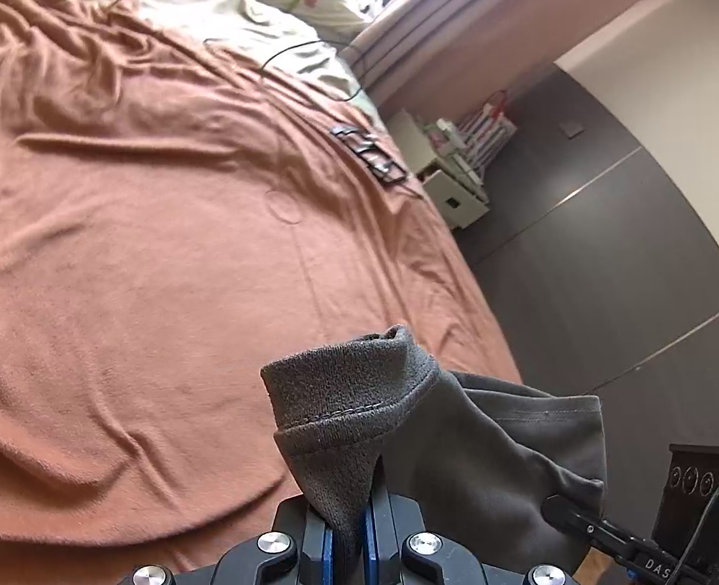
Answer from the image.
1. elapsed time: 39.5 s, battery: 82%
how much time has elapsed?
39.5 seconds have elapsed.
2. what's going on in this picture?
a gripper is holding up a dark gray piece of fabric beside a bed with a rumpled orange-pink cover, with another gripper at the lower right.
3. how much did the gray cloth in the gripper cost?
can't tell from the photo
4. From where this photo was taken, how far away is the spot at column 95, row 328?
249 mm.
5. depth of the bed located at column 94, row 271
273 mm.
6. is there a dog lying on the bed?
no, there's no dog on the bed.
